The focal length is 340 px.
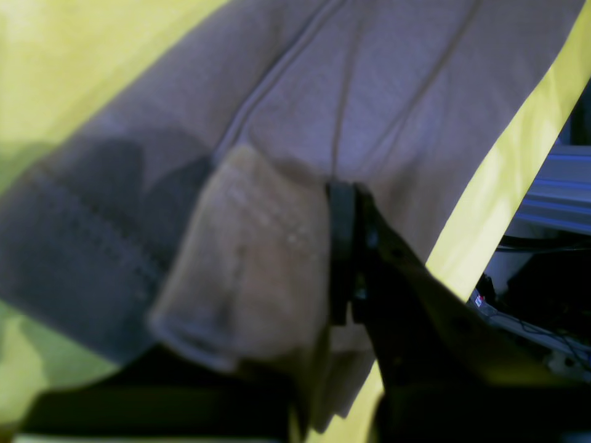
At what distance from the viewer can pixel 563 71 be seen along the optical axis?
202 millimetres

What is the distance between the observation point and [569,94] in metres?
0.214

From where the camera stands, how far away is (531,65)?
169mm

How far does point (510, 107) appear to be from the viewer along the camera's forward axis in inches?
6.72

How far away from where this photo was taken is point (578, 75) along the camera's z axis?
0.215 meters

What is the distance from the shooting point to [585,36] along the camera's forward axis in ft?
0.678

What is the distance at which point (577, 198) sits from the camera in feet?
0.865
